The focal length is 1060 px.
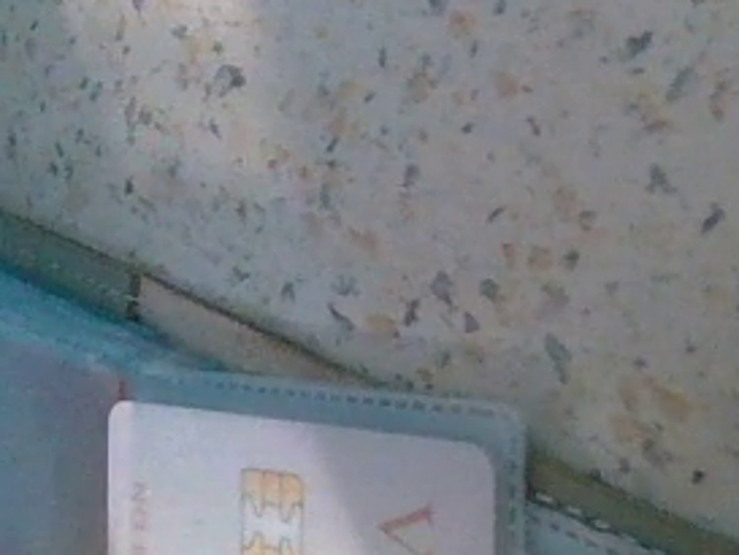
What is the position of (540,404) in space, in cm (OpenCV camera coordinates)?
(1.6, 1.2, 9.6)

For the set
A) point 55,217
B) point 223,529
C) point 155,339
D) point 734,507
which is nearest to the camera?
point 734,507

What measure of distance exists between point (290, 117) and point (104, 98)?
0.039 m

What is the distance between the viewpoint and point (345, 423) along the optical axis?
10.6 cm

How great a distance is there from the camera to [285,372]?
12.2 centimetres

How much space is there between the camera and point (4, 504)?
0.159 m

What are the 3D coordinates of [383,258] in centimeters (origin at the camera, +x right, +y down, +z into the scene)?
(0.2, -0.2, 11.0)

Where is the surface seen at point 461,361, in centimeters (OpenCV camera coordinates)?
(0.9, 0.8, 10.2)

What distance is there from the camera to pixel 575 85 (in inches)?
3.65

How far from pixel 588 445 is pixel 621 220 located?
2.0 centimetres

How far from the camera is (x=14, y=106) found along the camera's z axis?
0.167 meters

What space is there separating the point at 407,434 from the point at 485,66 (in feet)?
0.116

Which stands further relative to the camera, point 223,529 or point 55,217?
point 55,217

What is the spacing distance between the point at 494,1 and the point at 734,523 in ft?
0.170

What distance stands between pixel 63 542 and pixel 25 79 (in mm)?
68

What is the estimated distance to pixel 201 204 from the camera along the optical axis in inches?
5.23

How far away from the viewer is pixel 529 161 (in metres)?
0.097

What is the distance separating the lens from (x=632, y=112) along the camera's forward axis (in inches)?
3.49

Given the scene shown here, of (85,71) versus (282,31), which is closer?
(282,31)

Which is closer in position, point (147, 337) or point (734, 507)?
point (734, 507)

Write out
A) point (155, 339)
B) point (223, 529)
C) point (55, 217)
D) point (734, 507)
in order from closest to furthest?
point (734, 507), point (223, 529), point (155, 339), point (55, 217)

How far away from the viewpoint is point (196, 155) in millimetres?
134

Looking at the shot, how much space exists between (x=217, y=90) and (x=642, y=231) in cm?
6.1
